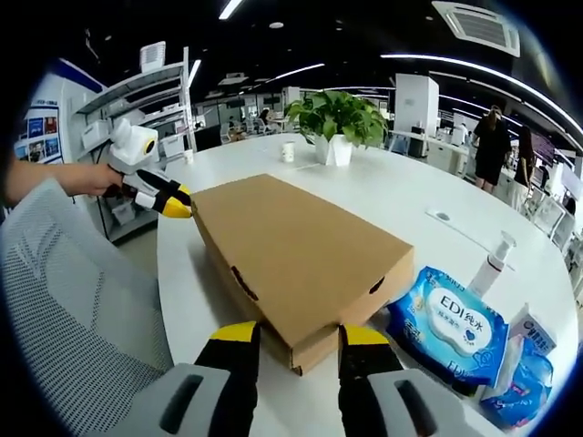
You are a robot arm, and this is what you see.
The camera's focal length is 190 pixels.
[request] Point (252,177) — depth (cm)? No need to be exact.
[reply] That's 30 cm.
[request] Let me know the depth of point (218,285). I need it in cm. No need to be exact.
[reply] Point (218,285) sits about 26 cm away.
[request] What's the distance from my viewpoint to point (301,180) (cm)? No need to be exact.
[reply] About 58 cm.
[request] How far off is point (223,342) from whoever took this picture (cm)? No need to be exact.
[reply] Around 8 cm.
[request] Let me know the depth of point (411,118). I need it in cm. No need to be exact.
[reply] The camera is 384 cm from point (411,118).
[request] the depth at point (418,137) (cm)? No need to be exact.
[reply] It's about 249 cm away.
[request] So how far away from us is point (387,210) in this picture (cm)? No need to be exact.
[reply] Maybe 42 cm.
